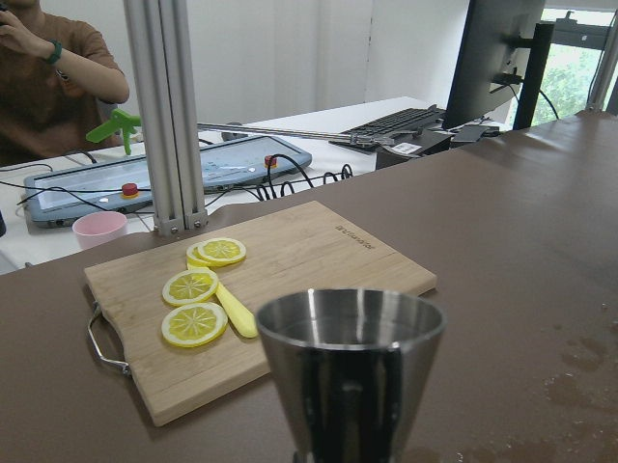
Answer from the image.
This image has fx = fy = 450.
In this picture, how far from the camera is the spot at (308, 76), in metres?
The spot at (308, 76) sits about 2.638 metres away.

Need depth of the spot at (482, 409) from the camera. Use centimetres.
37.9 centimetres or so.

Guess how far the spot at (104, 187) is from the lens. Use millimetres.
About 916 millimetres.

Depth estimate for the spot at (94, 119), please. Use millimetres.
Depth: 1445 millimetres.

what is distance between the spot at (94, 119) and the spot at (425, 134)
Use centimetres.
Around 103.9 centimetres.

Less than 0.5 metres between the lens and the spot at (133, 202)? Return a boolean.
False

